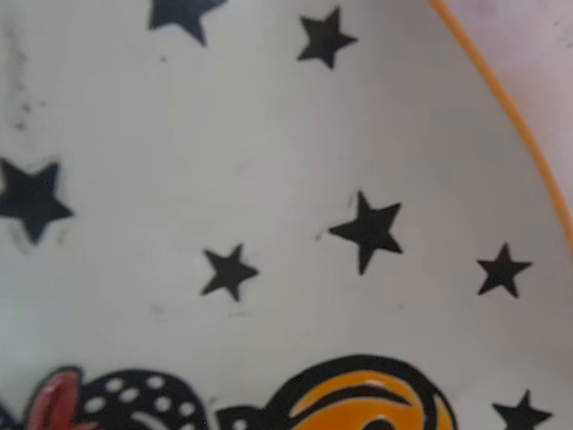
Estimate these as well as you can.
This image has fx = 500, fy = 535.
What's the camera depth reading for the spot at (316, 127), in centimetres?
10.1 centimeters
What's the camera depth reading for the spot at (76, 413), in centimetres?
10.3 centimeters
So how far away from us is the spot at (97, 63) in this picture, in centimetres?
9.8 centimeters
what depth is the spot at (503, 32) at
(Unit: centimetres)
11.9 centimeters
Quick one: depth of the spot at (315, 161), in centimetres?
10.3 centimeters
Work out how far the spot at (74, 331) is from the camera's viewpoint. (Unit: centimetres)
10.3 centimeters
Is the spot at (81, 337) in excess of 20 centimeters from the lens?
nope
